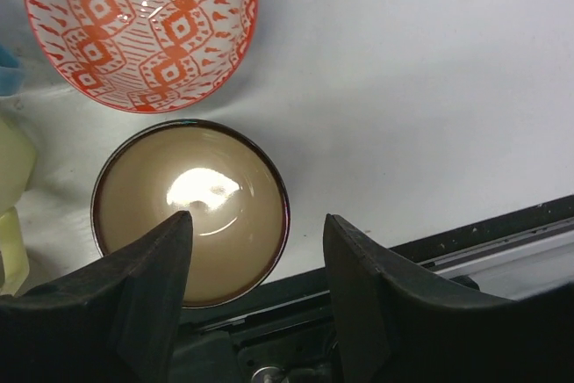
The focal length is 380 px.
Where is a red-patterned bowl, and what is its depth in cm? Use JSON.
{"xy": [144, 23], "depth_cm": 23.8}
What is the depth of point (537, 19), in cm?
26.3
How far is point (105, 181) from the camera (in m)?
0.210
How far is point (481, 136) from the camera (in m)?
0.279
